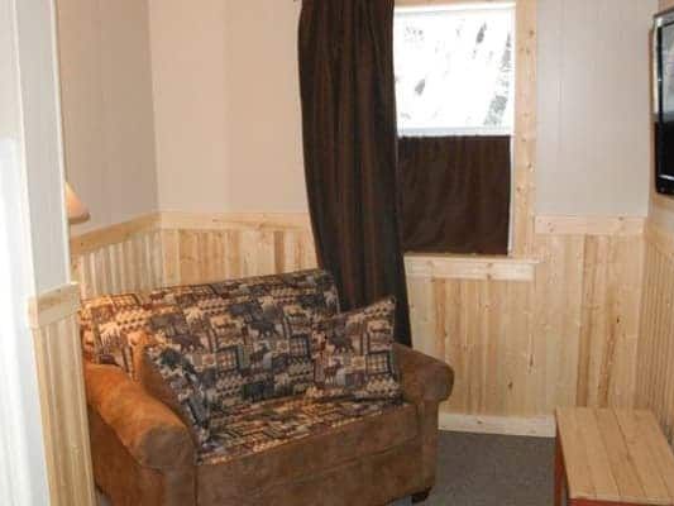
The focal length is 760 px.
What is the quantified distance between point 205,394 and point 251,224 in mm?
1390

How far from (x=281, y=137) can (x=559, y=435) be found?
207 cm

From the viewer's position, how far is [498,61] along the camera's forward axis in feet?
12.3

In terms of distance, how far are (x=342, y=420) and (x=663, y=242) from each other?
1.57 metres

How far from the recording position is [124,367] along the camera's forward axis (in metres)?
3.09

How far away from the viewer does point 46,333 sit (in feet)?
7.20

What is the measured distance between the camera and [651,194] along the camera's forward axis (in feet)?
11.8

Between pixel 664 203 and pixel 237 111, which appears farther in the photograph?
pixel 237 111

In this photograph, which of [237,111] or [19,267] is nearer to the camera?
[19,267]

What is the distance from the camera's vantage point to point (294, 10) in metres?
3.84

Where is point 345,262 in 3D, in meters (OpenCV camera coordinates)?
(0.04, 0.05, 3.81)

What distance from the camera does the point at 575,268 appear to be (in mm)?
3775

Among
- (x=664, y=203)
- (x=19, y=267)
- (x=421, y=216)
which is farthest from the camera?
(x=421, y=216)

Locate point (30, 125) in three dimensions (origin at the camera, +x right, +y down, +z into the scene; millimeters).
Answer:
(-857, -356, 2110)

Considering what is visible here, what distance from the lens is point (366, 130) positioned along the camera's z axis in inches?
145

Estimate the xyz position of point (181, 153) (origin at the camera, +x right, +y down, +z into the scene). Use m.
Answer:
(-0.85, -0.54, 4.13)

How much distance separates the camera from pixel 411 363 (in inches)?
126

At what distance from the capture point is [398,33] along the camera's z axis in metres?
3.81

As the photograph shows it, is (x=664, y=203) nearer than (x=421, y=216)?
Yes

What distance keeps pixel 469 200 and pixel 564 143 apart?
0.53 metres

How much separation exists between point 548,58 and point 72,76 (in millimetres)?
2194

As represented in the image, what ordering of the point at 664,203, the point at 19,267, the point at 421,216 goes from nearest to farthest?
the point at 19,267 < the point at 664,203 < the point at 421,216

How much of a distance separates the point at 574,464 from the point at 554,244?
58.4 inches
